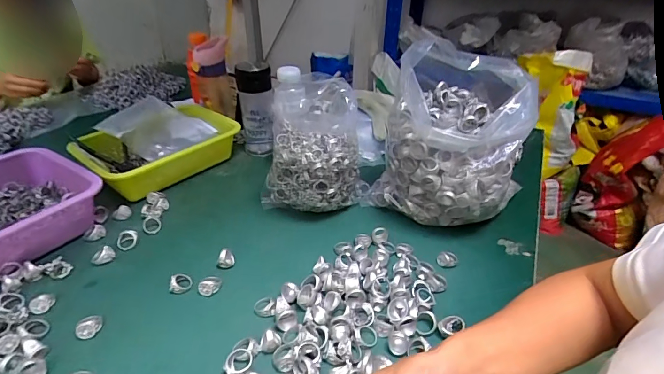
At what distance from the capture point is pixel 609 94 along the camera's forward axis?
1639mm

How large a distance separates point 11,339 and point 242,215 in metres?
0.331

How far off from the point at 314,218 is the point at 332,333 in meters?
0.234

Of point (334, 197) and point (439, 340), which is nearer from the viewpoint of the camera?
point (439, 340)

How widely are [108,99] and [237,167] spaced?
0.498 meters

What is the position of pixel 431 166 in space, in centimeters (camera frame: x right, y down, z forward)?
(13.9, -2.9, 52.1)

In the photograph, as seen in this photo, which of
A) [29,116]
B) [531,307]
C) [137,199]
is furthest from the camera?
[29,116]

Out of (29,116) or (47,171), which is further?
(29,116)

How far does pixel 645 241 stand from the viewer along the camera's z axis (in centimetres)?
33.0

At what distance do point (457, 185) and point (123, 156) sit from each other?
608 millimetres

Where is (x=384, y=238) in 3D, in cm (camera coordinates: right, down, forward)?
(8.0, 7.8, 56.9)

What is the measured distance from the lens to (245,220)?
25.20 inches

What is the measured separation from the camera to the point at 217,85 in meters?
0.854

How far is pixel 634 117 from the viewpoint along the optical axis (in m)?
1.634

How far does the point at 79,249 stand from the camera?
54.4 centimetres

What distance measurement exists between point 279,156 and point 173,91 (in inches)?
27.69

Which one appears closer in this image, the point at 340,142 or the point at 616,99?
the point at 340,142

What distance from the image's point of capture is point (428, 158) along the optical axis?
1.745 ft

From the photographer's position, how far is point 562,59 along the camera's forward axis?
1.432 metres

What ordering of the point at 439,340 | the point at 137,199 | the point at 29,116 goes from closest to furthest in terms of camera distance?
the point at 439,340
the point at 137,199
the point at 29,116

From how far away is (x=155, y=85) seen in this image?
3.509 feet

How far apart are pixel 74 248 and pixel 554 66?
63.61 inches

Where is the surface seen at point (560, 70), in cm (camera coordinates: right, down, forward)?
(88.0, -44.8, 144.2)
